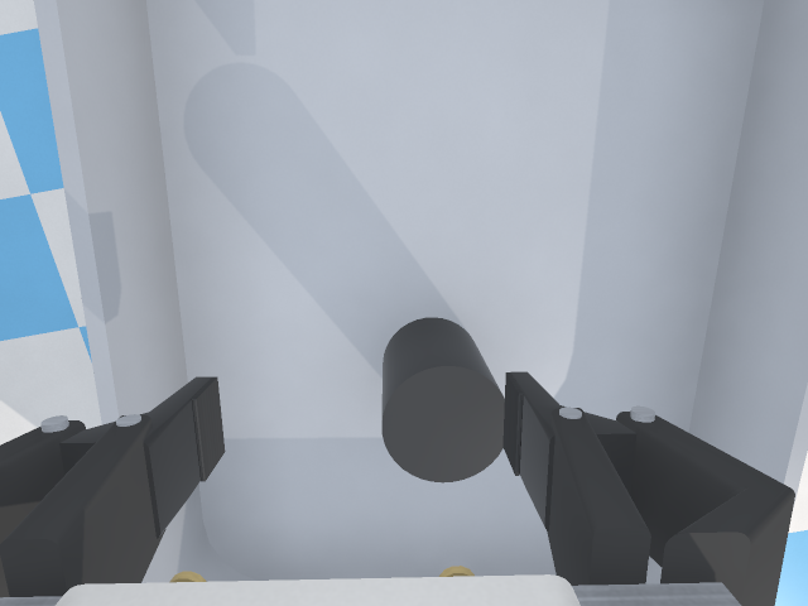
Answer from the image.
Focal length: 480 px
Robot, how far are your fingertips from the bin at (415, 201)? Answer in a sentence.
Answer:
Distance is 0.085 m.
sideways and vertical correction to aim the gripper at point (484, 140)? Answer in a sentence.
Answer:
Correction is 0.041 m to the right and 0.078 m up.
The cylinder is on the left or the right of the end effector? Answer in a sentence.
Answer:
I'd say right.
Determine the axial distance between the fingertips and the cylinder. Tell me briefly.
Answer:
Looks like 0.011 m.
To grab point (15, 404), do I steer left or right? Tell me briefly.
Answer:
Going by the photo, left.
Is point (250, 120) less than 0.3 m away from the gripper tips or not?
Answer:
Yes
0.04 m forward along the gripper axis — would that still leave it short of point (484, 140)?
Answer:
Yes
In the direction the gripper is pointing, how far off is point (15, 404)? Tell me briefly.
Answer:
Estimated 0.063 m.
